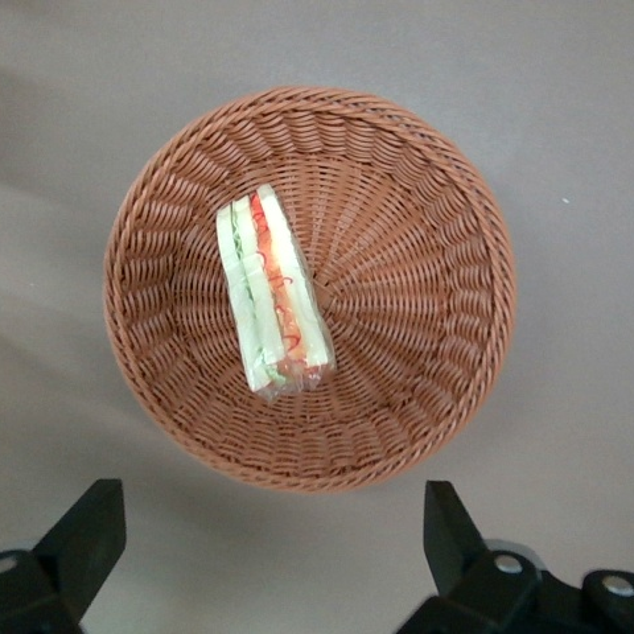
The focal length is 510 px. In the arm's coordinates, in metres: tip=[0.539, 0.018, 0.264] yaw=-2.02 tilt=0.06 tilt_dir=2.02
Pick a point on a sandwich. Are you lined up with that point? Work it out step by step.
Sandwich: pixel (271, 297)
Spot straight below the gripper: (303, 363)
Error right in the picture: about -0.021 m
Error up in the picture: about 0.034 m
Picture right, in the arm's axes = (cos(yaw), sin(yaw)) = (cos(-2.02), sin(-2.02)) = (-0.434, -0.901)
Picture up, in the arm's axes = (-sin(yaw), cos(yaw)) = (0.901, -0.434)
Move = error right * picture right + error up * picture up = -0.021 * (-0.434, -0.901) + 0.034 * (0.901, -0.434) = (0.040, 0.004) m
New position = tip + move = (0.539, 0.018) + (0.040, 0.004) = (0.579, 0.022) m
Distance to move = sqrt(0.040^2 + 0.004^2) = 0.040 m
Lined up (within 0.02 m)? 0.040 >= 0.02, so no
